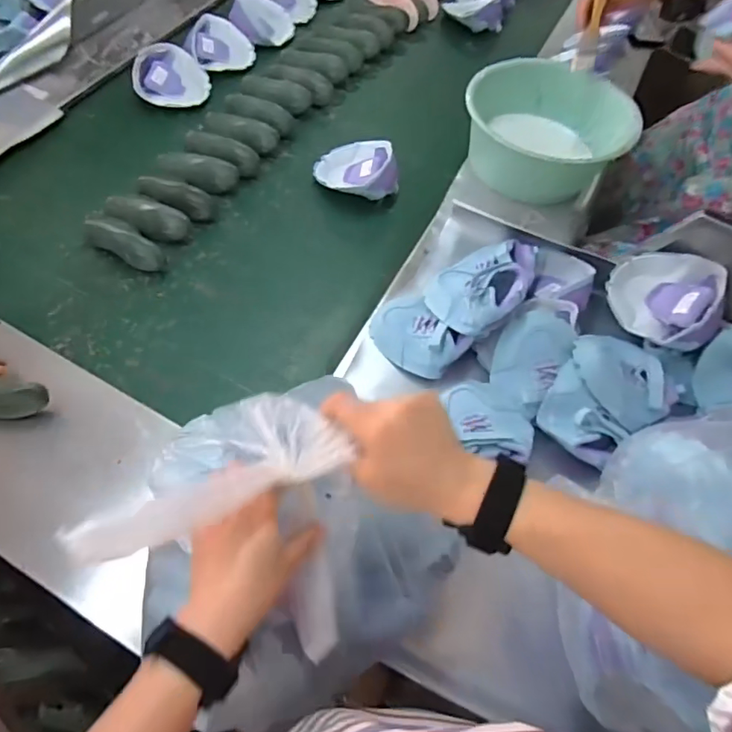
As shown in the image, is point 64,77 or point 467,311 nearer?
point 467,311

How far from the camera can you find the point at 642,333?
76.9 cm

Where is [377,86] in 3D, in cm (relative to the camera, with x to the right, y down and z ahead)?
(2.4, -67.1, 121.9)

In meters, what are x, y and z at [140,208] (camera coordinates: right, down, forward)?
(-0.397, -0.276, 0.857)

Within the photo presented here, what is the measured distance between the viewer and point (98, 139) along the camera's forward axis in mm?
996

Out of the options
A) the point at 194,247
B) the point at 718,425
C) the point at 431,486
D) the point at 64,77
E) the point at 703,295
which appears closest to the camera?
the point at 431,486

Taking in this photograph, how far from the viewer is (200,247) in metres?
0.888

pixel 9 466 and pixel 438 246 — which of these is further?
pixel 438 246

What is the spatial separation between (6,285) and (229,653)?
2.522 ft

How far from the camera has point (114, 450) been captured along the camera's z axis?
667mm

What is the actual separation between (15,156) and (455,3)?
1184mm

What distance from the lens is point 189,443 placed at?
453 millimetres

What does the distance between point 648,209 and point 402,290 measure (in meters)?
0.666

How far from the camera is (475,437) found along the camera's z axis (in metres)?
0.680

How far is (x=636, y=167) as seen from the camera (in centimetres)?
121.1

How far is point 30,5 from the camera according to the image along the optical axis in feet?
3.526

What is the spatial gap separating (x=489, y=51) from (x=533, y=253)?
2.740 ft

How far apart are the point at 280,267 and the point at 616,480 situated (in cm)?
61.4

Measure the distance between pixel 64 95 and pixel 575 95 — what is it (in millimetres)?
1051

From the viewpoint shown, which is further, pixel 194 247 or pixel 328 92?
pixel 328 92

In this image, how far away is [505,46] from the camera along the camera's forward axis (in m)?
1.360

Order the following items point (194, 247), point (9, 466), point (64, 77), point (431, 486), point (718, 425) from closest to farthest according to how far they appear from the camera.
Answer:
point (431, 486) < point (718, 425) < point (9, 466) < point (194, 247) < point (64, 77)

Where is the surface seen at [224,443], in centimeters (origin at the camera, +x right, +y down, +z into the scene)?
(-12.6, 6.9, 43.9)
